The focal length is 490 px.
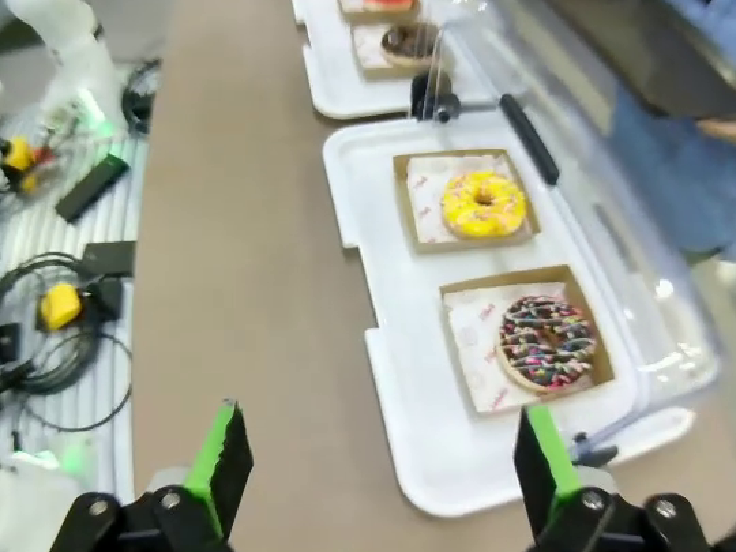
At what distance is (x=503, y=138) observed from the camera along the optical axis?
62.5 cm

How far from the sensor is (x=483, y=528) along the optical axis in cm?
37.7

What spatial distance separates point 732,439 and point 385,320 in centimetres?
39.8

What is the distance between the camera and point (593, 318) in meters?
0.447

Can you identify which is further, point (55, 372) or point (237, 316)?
point (55, 372)

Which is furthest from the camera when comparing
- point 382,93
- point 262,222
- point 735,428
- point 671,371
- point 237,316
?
point 735,428

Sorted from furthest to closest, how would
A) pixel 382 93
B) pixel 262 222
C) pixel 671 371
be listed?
pixel 382 93 → pixel 262 222 → pixel 671 371

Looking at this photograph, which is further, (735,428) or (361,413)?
(735,428)

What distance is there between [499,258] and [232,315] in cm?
28.9

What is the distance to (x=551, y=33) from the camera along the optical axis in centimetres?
246.7

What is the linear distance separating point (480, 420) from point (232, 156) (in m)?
0.443

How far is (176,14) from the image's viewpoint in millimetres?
846

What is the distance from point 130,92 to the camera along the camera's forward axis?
871 mm

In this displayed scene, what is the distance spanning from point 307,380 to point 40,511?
340 millimetres

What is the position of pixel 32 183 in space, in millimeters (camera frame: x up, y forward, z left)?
(180, 792, 650)

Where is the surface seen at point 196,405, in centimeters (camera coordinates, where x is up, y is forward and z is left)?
(-12.3, 44.0, 16.2)

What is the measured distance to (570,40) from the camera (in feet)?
7.997

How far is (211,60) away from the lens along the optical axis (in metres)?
0.740

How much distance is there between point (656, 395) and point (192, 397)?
393 mm

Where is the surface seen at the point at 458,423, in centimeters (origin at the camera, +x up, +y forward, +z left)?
(-13.3, 42.8, -8.2)

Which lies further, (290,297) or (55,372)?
(55,372)

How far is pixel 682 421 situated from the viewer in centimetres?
39.9

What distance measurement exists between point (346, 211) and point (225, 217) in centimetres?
14.7
